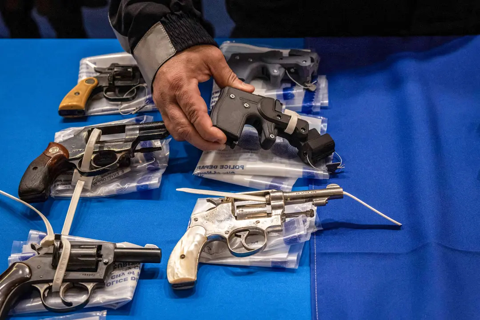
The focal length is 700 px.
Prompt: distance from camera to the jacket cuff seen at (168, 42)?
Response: The depth is 87.1 centimetres.

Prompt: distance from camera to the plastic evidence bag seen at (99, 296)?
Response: The depth is 75.5 centimetres.

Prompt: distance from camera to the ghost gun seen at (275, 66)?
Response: The depth is 95.3 centimetres.

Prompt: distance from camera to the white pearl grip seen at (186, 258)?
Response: The depth is 76.0 centimetres.

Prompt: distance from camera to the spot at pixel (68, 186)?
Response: The depth is 86.1 centimetres.

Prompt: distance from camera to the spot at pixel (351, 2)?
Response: The depth is 102.7 centimetres.

